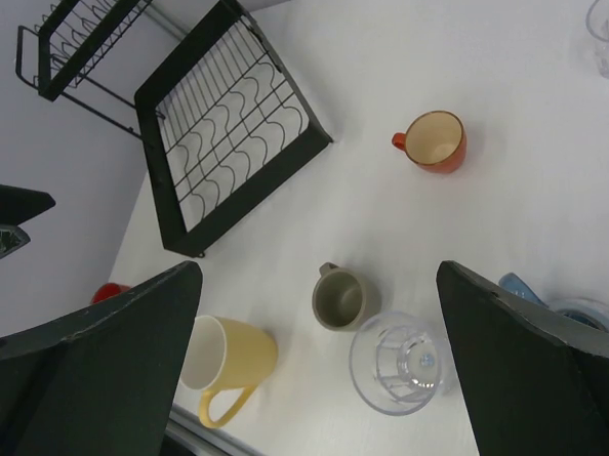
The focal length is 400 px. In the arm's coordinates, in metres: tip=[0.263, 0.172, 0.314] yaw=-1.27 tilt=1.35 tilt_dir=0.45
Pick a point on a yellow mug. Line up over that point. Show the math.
Yellow mug: at (231, 354)
Going straight down, the gripper lands at: (487, 347)
Error right in the image ~ -0.246 m
Error up in the image ~ -0.002 m
Image right, in the arm's axes = (cos(yaw), sin(yaw)) = (cos(-1.27), sin(-1.27)) = (0.296, -0.955)
Image up, in the arm's axes = (-sin(yaw), cos(yaw)) = (0.955, 0.296)
Move = error right * image right + error up * image up = -0.246 * (0.296, -0.955) + (-0.002) * (0.955, 0.296) = (-0.075, 0.234) m
Target = tip + move = (0.263, 0.172) + (-0.075, 0.234) = (0.188, 0.406) m
Length of the move = sqrt((-0.075)**2 + 0.234**2) = 0.246 m
Lined up before the move (within 0.02 m)? 0.246 >= 0.02, so no
